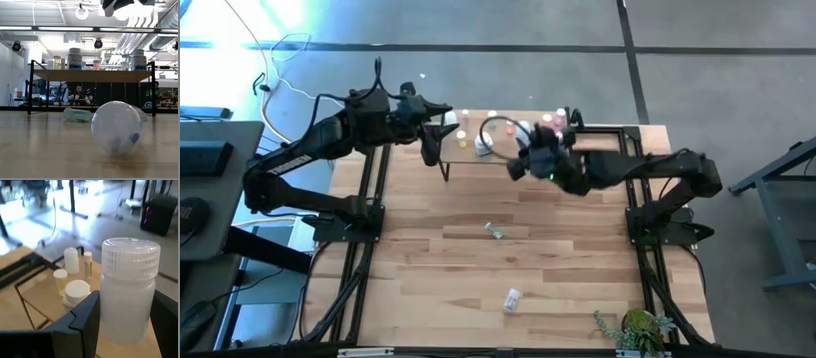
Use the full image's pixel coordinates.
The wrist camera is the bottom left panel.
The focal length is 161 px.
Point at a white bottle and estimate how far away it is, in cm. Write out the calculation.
Location: (128, 296)
Edges: (100, 288), (153, 294)
Span in pixels = sqrt((153 - 100)^2 + (294 - 288)^2) = 53 px
True span ≈ 3.0 cm
Distance from the camera = focal length * true span / span in pixels = 161 * 3.0 / 53 = 9.1 cm
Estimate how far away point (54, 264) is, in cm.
63.6
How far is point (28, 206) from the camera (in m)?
3.39
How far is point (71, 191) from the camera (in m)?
3.15
